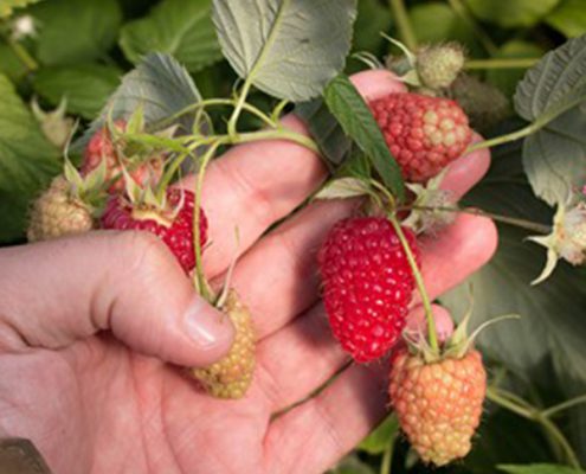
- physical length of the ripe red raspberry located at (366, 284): 3 cm
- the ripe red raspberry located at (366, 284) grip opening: 2 cm
